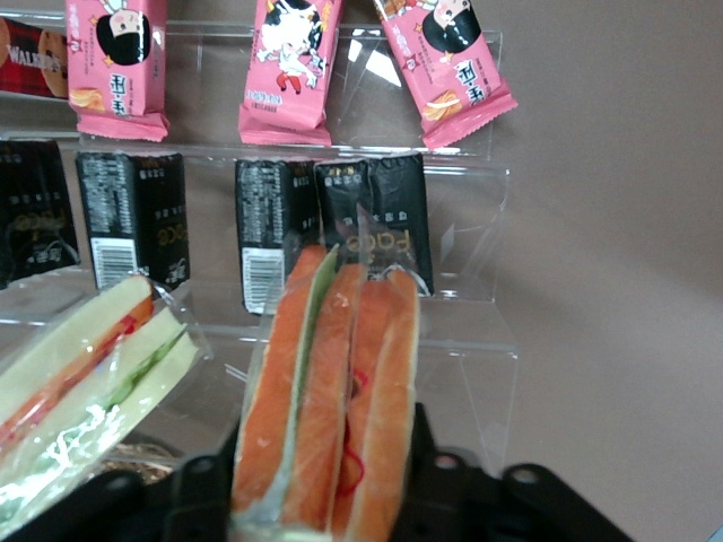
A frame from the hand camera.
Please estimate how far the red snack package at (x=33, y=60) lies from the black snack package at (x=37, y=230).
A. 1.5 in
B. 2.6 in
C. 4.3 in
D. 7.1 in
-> C.
